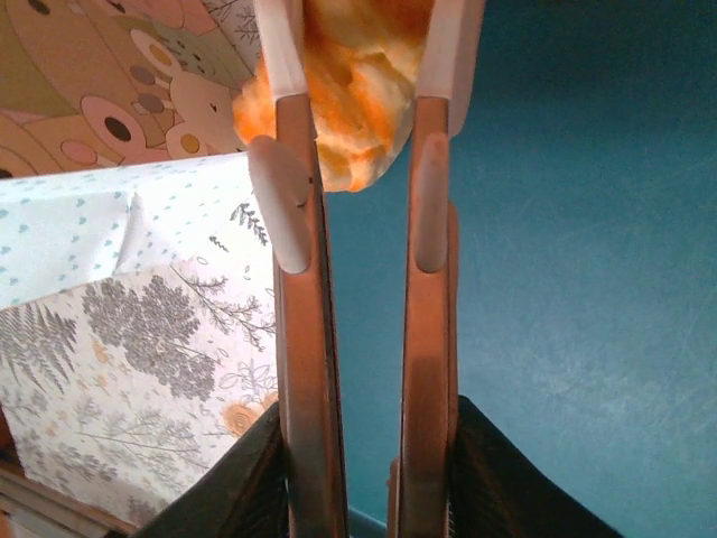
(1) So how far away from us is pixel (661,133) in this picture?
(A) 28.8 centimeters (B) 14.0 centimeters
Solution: (B) 14.0 centimeters
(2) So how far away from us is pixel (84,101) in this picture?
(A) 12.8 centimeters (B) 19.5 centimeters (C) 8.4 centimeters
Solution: (A) 12.8 centimeters
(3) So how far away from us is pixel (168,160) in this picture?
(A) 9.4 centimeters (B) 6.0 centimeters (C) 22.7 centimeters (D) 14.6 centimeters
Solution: (D) 14.6 centimeters
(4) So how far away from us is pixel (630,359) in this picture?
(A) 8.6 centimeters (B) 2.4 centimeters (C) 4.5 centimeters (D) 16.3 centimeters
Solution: (D) 16.3 centimeters
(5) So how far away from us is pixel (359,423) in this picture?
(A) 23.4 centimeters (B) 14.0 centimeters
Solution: (A) 23.4 centimeters
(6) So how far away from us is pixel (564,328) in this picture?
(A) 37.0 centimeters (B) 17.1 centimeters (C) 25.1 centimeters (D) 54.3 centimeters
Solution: (B) 17.1 centimeters
